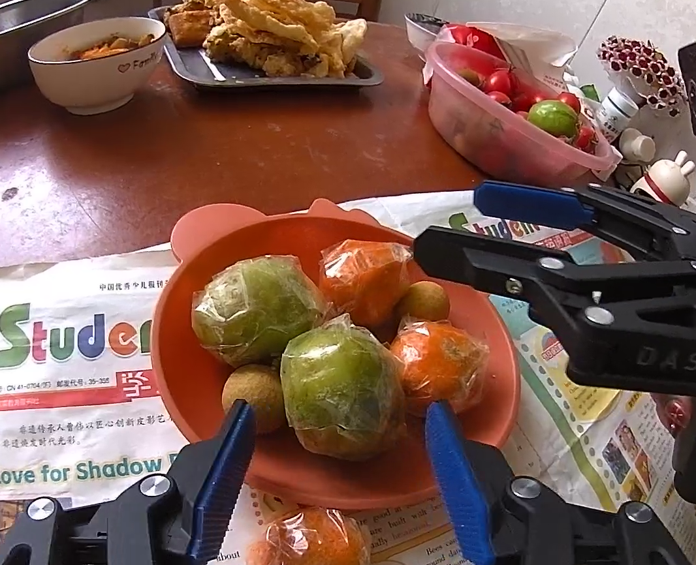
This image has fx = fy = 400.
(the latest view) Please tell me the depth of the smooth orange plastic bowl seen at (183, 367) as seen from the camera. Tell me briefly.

Around 13.5 centimetres.

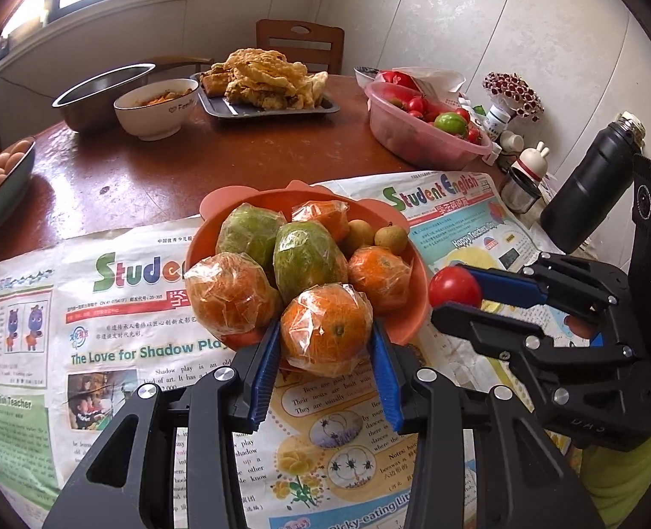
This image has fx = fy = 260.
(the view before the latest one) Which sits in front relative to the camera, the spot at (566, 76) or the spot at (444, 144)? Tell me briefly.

Closer: the spot at (444, 144)

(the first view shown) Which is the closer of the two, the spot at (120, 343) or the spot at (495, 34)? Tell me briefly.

Pretty sure it's the spot at (120, 343).

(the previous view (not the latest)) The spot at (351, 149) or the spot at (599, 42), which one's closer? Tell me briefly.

The spot at (351, 149), I think.

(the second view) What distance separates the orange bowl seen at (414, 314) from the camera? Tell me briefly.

Estimated at 16.0 centimetres.

